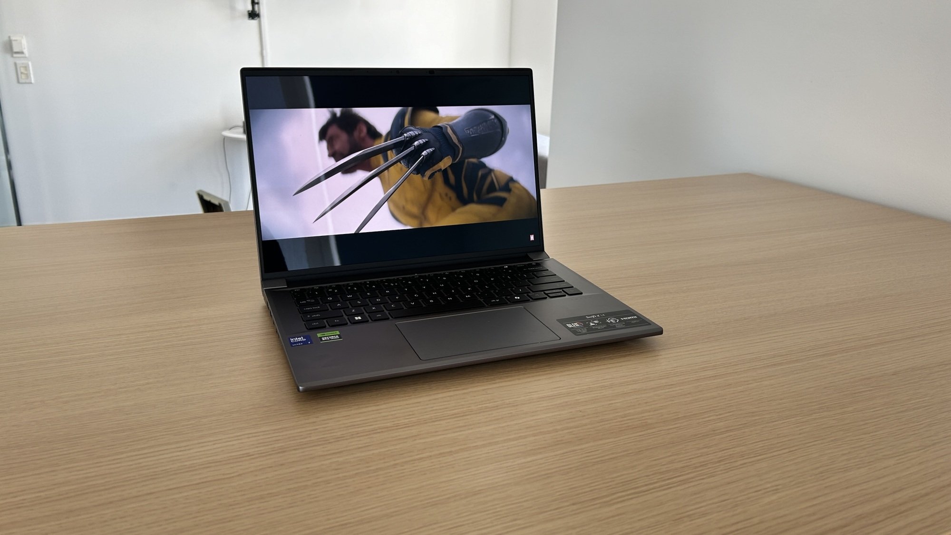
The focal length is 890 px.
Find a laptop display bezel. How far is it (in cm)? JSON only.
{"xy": [403, 262], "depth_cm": 86.8}
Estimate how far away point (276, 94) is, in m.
0.830
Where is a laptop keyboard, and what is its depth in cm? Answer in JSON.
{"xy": [428, 294], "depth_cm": 82.5}
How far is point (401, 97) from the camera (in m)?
0.875
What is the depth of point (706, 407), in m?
0.679
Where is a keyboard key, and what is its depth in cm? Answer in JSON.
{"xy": [435, 308], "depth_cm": 79.8}
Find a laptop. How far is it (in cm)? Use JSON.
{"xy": [409, 225], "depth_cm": 87.1}
